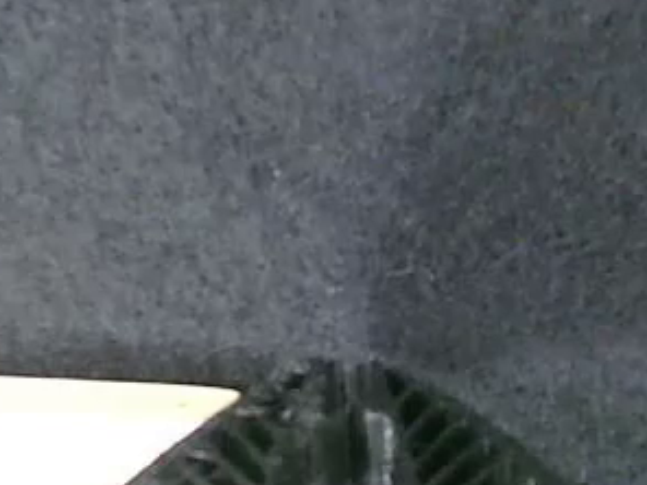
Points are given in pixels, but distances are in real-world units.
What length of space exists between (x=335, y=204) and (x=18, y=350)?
1.97 inches

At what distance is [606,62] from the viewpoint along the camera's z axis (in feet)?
0.371

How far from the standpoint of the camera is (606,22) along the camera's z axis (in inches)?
4.40

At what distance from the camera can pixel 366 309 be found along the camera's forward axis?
13.0cm

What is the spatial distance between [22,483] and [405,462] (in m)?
0.063

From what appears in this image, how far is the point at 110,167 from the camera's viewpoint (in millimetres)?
129

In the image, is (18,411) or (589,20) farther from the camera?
(18,411)

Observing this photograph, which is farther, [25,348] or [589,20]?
[25,348]

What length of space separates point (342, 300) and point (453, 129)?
0.027 m

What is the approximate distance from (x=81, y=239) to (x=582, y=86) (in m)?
0.067

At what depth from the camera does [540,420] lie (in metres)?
0.132

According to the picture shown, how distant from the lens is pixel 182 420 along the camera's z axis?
138mm

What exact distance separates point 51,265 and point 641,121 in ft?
0.256

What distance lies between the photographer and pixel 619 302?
0.124 m

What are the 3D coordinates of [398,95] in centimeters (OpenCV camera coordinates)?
(0.9, -1.8, 11.9)

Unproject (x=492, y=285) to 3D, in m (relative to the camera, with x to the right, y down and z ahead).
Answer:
(0.022, 0.005, 0.126)

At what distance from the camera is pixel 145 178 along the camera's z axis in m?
0.128

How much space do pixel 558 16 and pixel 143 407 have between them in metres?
0.075

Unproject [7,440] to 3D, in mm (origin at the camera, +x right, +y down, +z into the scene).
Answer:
(-44, 28, 143)

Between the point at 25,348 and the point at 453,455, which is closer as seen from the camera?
the point at 453,455

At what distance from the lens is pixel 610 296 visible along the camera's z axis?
12.3cm
